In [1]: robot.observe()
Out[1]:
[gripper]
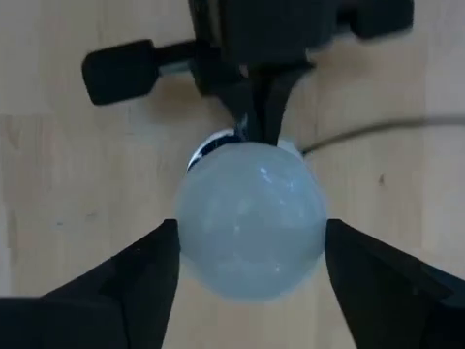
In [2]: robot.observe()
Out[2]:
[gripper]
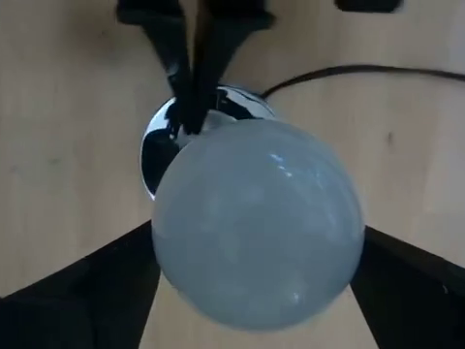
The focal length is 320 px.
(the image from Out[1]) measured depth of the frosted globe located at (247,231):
100 mm
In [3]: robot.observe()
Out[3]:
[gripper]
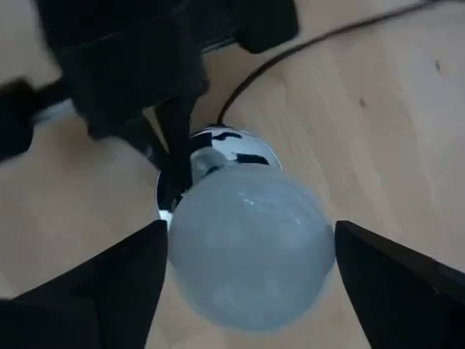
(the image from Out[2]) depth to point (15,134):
203 mm
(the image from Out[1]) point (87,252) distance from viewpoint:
254 mm
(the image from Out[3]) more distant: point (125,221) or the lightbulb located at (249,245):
Point (125,221)
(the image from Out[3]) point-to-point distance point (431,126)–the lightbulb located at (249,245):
237 mm
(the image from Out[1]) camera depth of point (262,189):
101 mm
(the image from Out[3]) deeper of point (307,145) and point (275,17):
Point (307,145)
